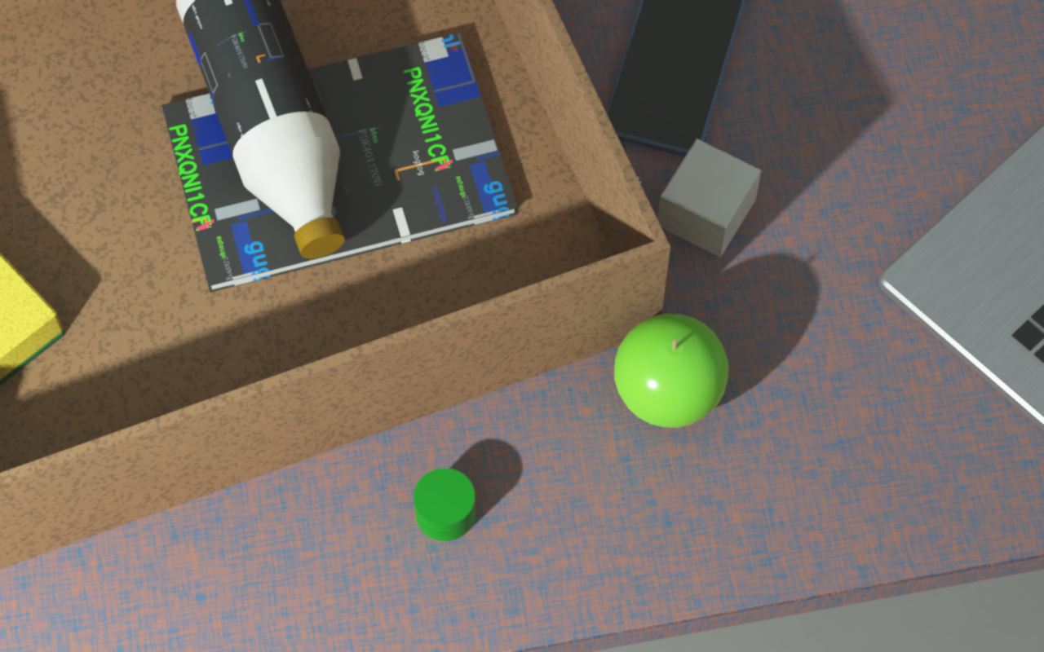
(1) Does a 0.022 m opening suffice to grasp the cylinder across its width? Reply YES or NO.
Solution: NO.
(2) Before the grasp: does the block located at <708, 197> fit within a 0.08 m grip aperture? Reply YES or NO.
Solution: YES.
